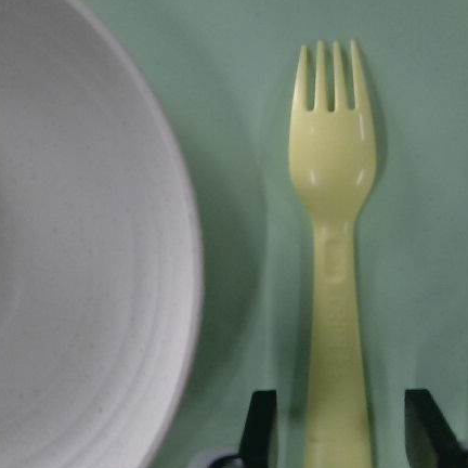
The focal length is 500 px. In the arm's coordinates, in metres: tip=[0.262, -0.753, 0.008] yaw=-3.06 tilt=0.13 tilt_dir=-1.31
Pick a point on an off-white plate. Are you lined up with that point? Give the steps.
Off-white plate: pixel (78, 251)
Going straight down, the gripper lands at: (340, 421)
Offset right in the image ≈ -0.082 m
Offset up in the image ≈ 0.057 m
Image right, in the arm's axes = (cos(yaw), sin(yaw)) = (cos(-3.06), sin(-3.06)) = (-0.997, -0.082)
Image up, in the arm's axes = (-sin(yaw), cos(yaw)) = (0.082, -0.997)
Move = offset right × image right + offset up × image up = -0.082 × (-0.997, -0.082) + 0.057 × (0.082, -0.997) = (0.086, -0.050) m
Target = tip + move = (0.262, -0.753) + (0.086, -0.050) = (0.348, -0.803) m
Length of the move = √(0.086² + (-0.050)²) = 0.099 m
Lined up (within 0.02 m)? 0.099 ≥ 0.02, so no
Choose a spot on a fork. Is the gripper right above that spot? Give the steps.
Fork: pixel (330, 140)
Going straight down, the gripper lands at: (340, 421)
Offset right in the image ≈ -0.001 m
Offset up in the image ≈ 0.089 m
Image right, in the arm's axes = (cos(yaw), sin(yaw)) = (cos(-3.06), sin(-3.06)) = (-0.997, -0.082)
Image up, in the arm's axes = (-sin(yaw), cos(yaw)) = (0.082, -0.997)
Move = offset right × image right + offset up × image up = -0.001 × (-0.997, -0.082) + 0.089 × (0.082, -0.997) = (0.008, -0.089) m
Target = tip + move = (0.262, -0.753) + (0.008, -0.089) = (0.270, -0.842) m
Length of the move = √(0.008² + (-0.089)²) = 0.089 m
Lined up (within 0.02 m)? 0.089 ≥ 0.02, so no
